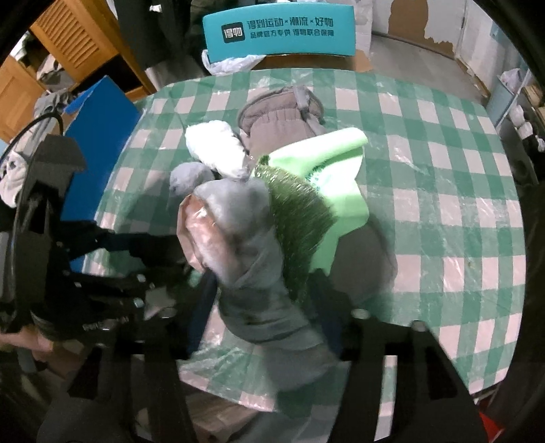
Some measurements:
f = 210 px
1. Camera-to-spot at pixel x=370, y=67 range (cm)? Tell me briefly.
Somewhere near 40.8 cm.
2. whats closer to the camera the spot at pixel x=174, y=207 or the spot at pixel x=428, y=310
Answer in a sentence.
The spot at pixel x=428, y=310 is closest.
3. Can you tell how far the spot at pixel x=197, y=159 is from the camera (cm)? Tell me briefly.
Somewhere near 23.8 cm.
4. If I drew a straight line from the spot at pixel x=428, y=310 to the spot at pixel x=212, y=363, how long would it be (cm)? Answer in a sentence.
They're about 20.0 cm apart.
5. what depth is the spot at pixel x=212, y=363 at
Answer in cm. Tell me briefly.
Roughly 14.7 cm from the viewpoint.
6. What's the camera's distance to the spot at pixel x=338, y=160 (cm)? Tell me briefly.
Maybe 16.1 cm.
